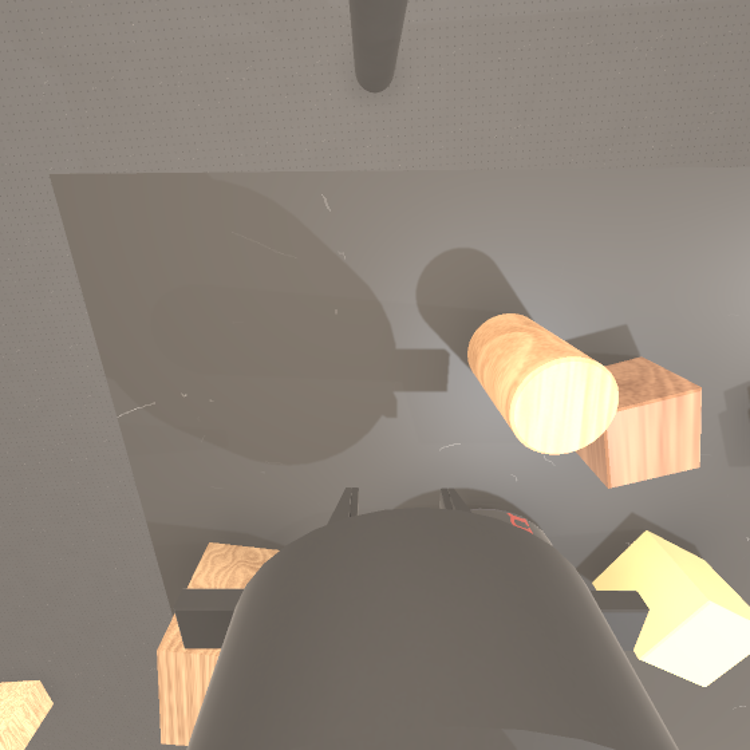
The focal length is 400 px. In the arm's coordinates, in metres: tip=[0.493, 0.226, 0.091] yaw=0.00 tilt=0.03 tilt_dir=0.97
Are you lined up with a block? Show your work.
Block: at (647, 426)
Where the gripper would land: (392, 438)
Offset right in the image ≈ 0.088 m
Offset up in the image ≈ 0.025 m
Image right, in the arm's axes = (cos(yaw), sin(yaw)) = (cos(0.00), sin(0.00)) = (1.000, 0.000)
Image up, in the arm's axes = (-sin(yaw), cos(yaw)) = (0.000, 1.000)
Move = offset right * image right + offset up * image up = 0.088 * (1.000, 0.000) + 0.025 * (0.000, 1.000) = (0.088, 0.025) m
Target = tip + move = (0.493, 0.226) + (0.088, 0.025) = (0.581, 0.251) m
Distance to move = sqrt(0.088^2 + 0.025^2) = 0.091 m
Lined up (within 0.02 m)? 0.091 >= 0.02, so no
